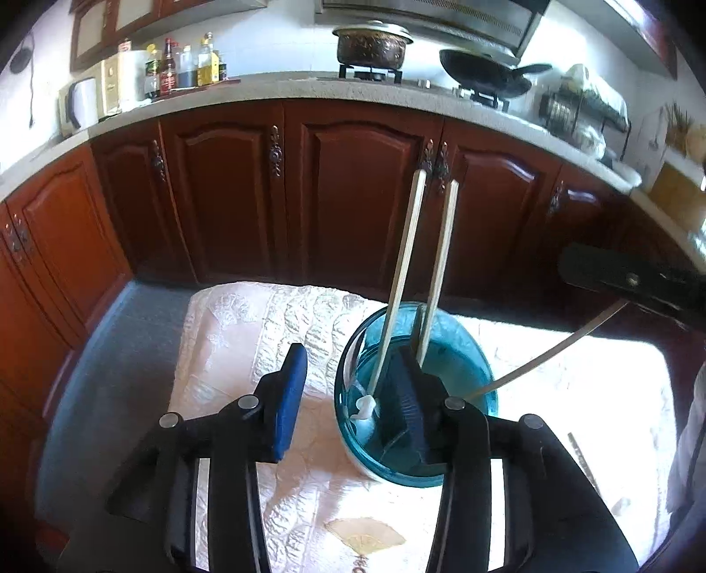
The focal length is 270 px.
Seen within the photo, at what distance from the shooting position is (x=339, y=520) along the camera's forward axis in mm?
180

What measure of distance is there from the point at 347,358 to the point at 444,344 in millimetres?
84

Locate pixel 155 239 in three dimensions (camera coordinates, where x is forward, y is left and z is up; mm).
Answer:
(838, 740, 190)

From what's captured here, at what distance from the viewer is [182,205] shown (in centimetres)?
74.7

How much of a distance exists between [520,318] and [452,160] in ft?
2.46

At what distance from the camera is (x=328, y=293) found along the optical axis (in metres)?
0.32

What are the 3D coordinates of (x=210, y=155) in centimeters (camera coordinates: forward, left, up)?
(63.8, 39.7, 38.2)

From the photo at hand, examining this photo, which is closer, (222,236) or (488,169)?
(488,169)

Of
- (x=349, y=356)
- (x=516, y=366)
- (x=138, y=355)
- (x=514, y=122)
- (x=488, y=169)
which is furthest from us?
(x=138, y=355)

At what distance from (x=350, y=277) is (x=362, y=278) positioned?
0.133 feet

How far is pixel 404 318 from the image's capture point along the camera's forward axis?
19.1 cm

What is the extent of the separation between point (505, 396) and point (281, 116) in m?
0.73

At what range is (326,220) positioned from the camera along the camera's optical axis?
780 millimetres

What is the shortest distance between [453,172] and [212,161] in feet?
2.21

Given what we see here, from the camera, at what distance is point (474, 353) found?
0.19 metres

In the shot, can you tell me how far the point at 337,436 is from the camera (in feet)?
0.79

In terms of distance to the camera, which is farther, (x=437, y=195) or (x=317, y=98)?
(x=437, y=195)

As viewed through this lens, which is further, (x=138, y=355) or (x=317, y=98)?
(x=138, y=355)

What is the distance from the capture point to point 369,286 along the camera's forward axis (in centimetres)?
94.5

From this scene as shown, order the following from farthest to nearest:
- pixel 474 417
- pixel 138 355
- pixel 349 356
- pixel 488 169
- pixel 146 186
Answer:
pixel 138 355, pixel 146 186, pixel 488 169, pixel 349 356, pixel 474 417

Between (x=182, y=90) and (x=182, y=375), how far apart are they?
3.447ft

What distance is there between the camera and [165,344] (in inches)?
33.66

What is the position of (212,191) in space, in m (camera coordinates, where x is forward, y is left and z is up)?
(0.717, 0.414, 0.298)
